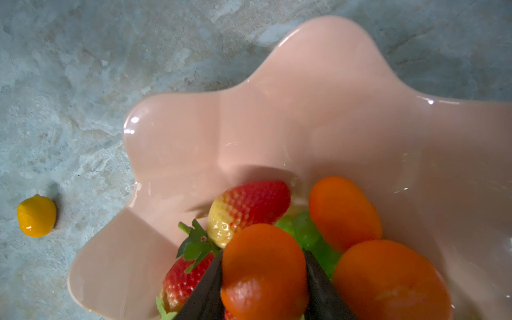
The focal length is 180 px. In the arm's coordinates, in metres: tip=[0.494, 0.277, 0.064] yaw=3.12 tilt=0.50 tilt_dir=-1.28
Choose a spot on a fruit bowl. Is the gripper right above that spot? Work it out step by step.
Fruit bowl: pixel (304, 97)
Going straight down, the gripper lands at: (261, 261)
Error right in the image ≈ 0.023 m
Error up in the image ≈ 0.083 m
Image right, in the arm's axes = (cos(yaw), sin(yaw)) = (cos(3.12), sin(3.12)) = (-1.000, 0.022)
Image up, in the arm's axes = (-sin(yaw), cos(yaw)) = (-0.022, -1.000)
Move = error right * image right + error up * image up = 0.023 * (-1.000, 0.022) + 0.083 * (-0.022, -1.000) = (-0.025, -0.082) m
New position = tip + move = (0.494, 0.277) + (-0.025, -0.082) = (0.469, 0.195) m
Length of the move = sqrt((-0.025)^2 + (-0.082)^2) = 0.086 m
Lined up (within 0.02 m)? 0.086 >= 0.02, so no
